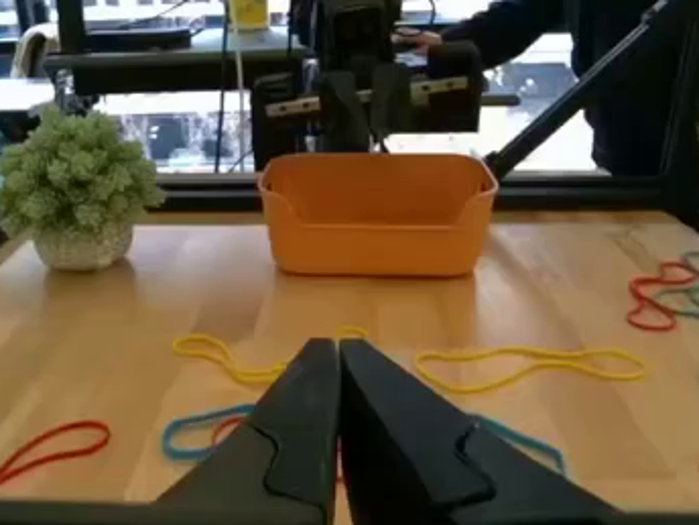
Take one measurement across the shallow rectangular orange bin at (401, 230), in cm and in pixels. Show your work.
Physical size ≈ 18.7 cm
Edge pixels: (264, 212), (489, 217)
Size in pixels = √((489 − 264)² + (217 − 212)²) = 225 px
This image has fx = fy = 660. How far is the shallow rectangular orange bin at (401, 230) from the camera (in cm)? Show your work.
Depth = focal length × physical size ÷ size in pixels = 660 × 18.7 ÷ 225 = 54.9 cm
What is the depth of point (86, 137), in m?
0.566
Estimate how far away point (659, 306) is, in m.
0.506
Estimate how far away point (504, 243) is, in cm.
64.2
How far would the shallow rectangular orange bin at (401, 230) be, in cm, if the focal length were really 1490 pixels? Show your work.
Depth = focal length × physical size ÷ size in pixels = 1490 × 18.7 ÷ 225 = 123.8 cm
